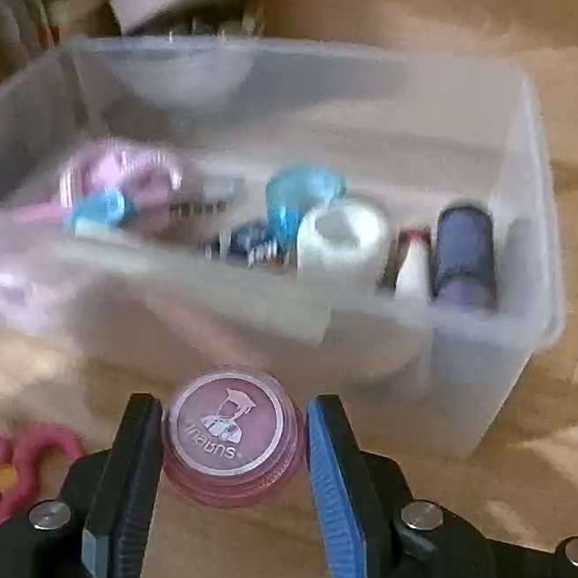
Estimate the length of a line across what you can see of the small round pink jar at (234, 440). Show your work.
Real size ≈ 3.1 cm
Edge pixels: (230, 507), (240, 372)
Size in the image = √((240 - 230)² + (507 - 372)²) = 135 px
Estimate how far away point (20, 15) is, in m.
0.300
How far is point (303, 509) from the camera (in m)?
0.169
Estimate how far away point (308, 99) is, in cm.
26.9
